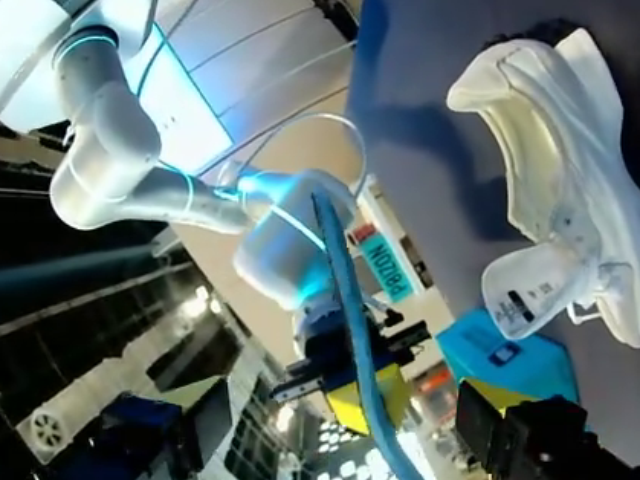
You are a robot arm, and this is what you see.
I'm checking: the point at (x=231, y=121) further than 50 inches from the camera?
yes
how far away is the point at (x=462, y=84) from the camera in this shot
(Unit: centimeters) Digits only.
18.1
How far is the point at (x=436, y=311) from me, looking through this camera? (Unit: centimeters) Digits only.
255.3
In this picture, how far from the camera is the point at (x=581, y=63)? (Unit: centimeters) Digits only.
14.6
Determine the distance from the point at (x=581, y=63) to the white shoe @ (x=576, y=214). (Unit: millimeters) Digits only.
114
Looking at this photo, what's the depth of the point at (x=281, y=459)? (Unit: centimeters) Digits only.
604.3
